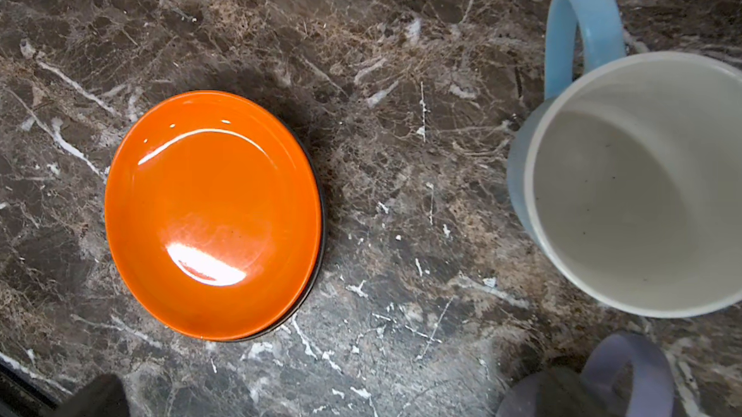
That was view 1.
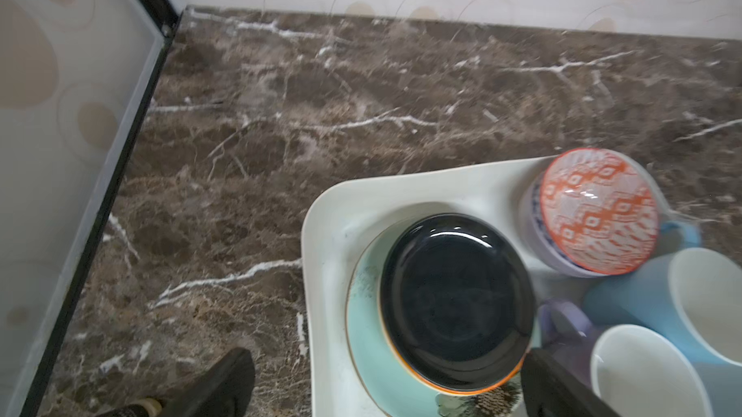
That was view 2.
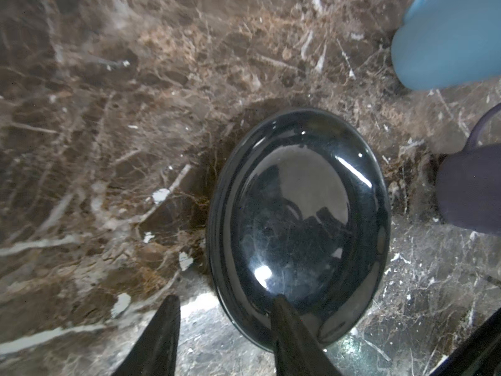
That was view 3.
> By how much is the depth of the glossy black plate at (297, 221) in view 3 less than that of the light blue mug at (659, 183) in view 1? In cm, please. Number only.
4.9
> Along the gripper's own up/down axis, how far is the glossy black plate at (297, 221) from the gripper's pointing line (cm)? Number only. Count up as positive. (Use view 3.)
+0.1
